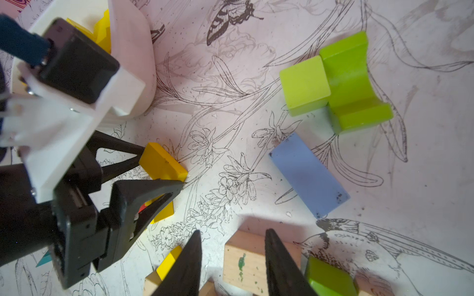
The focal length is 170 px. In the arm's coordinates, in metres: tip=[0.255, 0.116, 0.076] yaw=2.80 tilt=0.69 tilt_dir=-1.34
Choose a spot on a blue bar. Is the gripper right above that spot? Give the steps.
Blue bar: at (308, 174)
Spot straight below the gripper: (263, 209)
Error right in the picture ~ 0.040 m
Error up in the picture ~ 0.032 m
Picture right, in the arm's axes = (cos(yaw), sin(yaw)) = (cos(2.80), sin(2.80)) = (-0.942, 0.335)
Picture up, in the arm's axes = (-sin(yaw), cos(yaw)) = (-0.335, -0.942)
Move = error right * picture right + error up * picture up = 0.040 * (-0.942, 0.335) + 0.032 * (-0.335, -0.942) = (-0.048, -0.017) m
New position = tip + move = (0.255, 0.116) + (-0.048, -0.017) = (0.207, 0.099) m
Distance to move = sqrt((-0.048)**2 + (-0.017)**2) = 0.051 m
Lined up (within 0.02 m)? 0.051 >= 0.02, so no
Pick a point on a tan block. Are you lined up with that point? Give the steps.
Tan block: at (243, 258)
Spot straight below the gripper: (263, 209)
Error right in the picture ~ -0.010 m
Error up in the picture ~ -0.030 m
Picture right, in the arm's axes = (cos(yaw), sin(yaw)) = (cos(2.80), sin(2.80)) = (-0.942, 0.335)
Picture up, in the arm's axes = (-sin(yaw), cos(yaw)) = (-0.335, -0.942)
Move = error right * picture right + error up * picture up = -0.010 * (-0.942, 0.335) + (-0.030) * (-0.335, -0.942) = (0.019, 0.025) m
New position = tip + move = (0.255, 0.116) + (0.019, 0.025) = (0.274, 0.141) m
Distance to move = sqrt(0.019**2 + 0.025**2) = 0.031 m
Lined up (within 0.02 m)? 0.031 >= 0.02, so no
